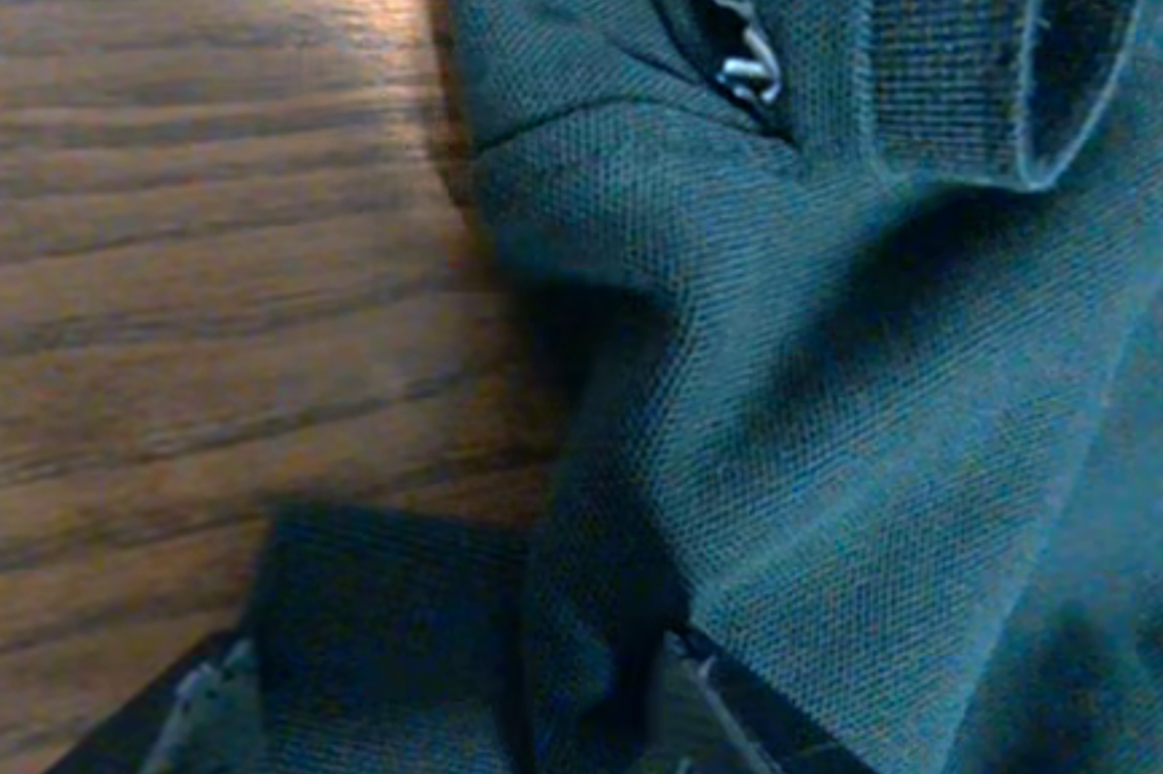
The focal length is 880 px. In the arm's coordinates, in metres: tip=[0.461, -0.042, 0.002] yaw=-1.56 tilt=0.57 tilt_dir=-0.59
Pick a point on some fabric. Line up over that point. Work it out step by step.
Fabric: pixel (917, 294)
Where the gripper would land: (433, 663)
Offset right in the picture ~ 0.055 m
Offset up in the picture ~ 0.042 m
Picture right, in the arm's axes = (cos(yaw), sin(yaw)) = (cos(-1.56), sin(-1.56)) = (0.011, -1.000)
Picture up, in the arm's axes = (-sin(yaw), cos(yaw)) = (1.000, 0.011)
Move = offset right * picture right + offset up * picture up = 0.055 * (0.011, -1.000) + 0.042 * (1.000, 0.011) = (0.043, -0.055) m
New position = tip + move = (0.461, -0.042) + (0.043, -0.055) = (0.504, -0.097) m
Length of the move = sqrt(0.043**2 + (-0.055)**2) = 0.070 m
Lined up to begin with (within 0.02 m)? 0.070 >= 0.02, so no
